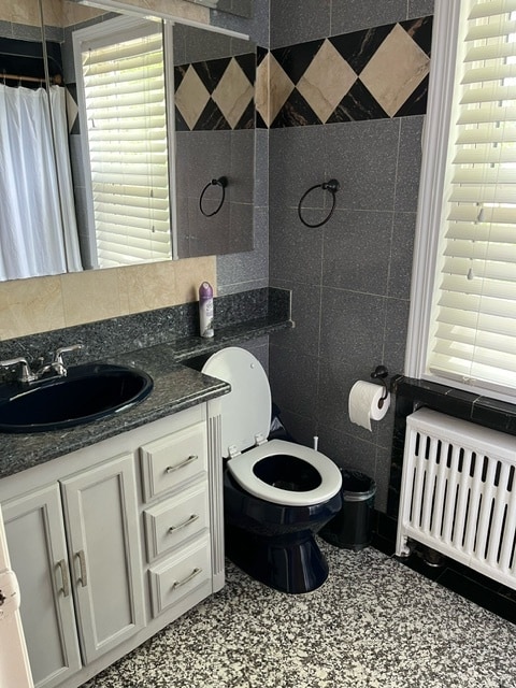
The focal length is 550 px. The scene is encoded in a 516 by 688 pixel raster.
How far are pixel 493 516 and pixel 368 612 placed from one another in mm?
565

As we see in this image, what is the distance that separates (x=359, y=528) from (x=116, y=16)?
6.86 ft

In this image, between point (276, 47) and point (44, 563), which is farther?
point (276, 47)

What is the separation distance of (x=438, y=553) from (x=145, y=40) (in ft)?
7.21

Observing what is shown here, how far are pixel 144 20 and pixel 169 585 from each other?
188cm

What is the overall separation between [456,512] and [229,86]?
1.83m

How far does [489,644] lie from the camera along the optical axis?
72.1 inches

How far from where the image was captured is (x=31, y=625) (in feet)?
4.77

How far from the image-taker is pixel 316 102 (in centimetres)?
215

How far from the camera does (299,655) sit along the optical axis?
1794 millimetres

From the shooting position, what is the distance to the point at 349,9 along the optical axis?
6.47 ft

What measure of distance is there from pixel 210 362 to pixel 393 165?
0.98 metres

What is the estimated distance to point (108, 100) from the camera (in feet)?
5.98

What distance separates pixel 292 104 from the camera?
88.0 inches

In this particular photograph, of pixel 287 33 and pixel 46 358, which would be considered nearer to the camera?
pixel 46 358

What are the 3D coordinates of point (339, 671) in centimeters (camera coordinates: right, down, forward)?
(26, 103, 173)

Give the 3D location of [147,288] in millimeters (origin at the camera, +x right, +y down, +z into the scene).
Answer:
(-415, -208, 2066)

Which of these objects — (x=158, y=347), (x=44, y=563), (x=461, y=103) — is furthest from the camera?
(x=158, y=347)

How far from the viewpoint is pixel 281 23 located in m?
2.21

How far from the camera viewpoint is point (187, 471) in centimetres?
175

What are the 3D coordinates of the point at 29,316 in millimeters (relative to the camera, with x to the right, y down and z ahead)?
(-727, -87, 1747)

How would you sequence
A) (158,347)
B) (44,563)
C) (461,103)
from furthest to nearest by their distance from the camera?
(158,347) > (461,103) > (44,563)
